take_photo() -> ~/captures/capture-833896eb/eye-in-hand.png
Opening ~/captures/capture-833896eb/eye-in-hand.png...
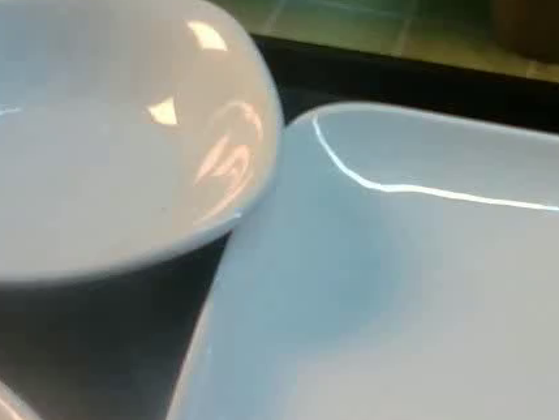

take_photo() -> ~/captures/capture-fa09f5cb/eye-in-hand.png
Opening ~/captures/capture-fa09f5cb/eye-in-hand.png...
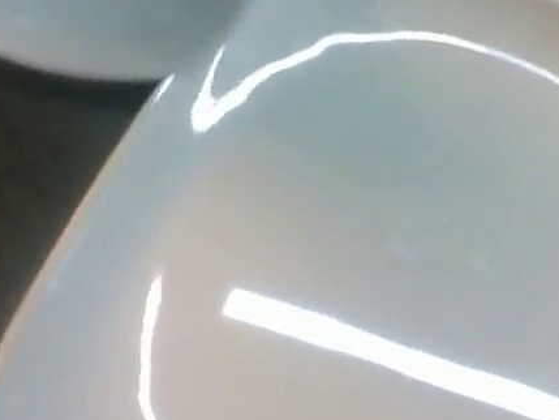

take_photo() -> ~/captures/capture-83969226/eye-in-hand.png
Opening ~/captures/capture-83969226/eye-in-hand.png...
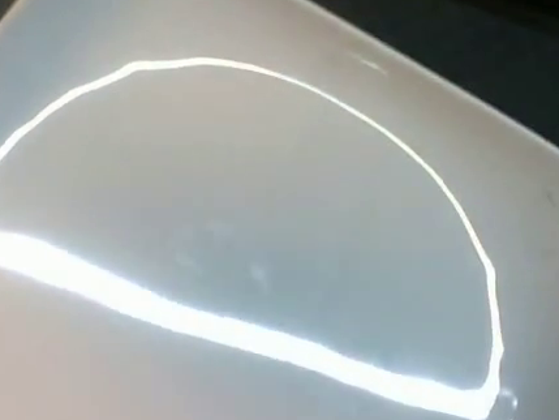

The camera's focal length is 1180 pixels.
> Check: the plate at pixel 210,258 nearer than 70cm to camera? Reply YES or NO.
YES
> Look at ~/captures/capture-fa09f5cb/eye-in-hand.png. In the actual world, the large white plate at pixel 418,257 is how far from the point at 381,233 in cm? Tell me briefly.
Roughly 1.4cm in a straight line.
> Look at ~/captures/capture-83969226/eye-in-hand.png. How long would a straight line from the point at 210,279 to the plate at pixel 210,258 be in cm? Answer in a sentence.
That's roughly 0.7cm.
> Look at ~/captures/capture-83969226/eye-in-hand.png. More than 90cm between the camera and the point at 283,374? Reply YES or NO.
NO
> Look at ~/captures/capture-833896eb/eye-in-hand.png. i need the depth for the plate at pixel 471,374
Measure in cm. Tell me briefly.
30.2cm.
